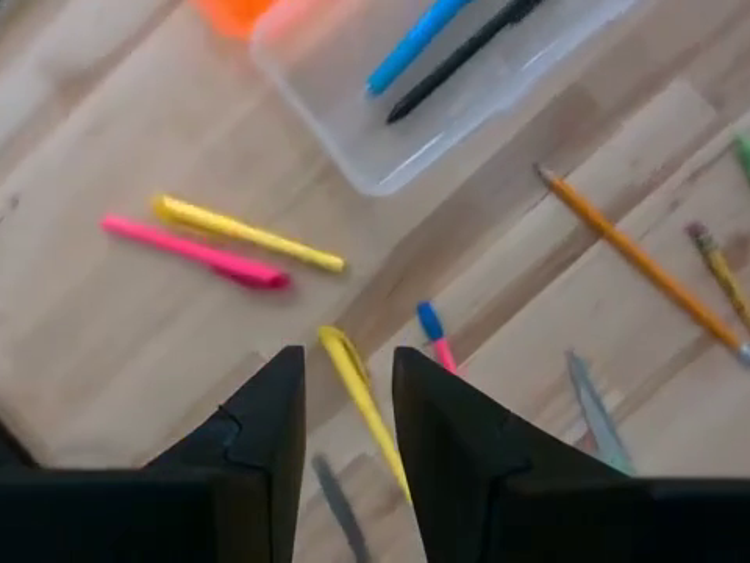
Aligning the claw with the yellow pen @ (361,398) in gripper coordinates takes 2.4 cm to the right and 12.9 cm down.
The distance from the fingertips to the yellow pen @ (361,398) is 23.4 cm.
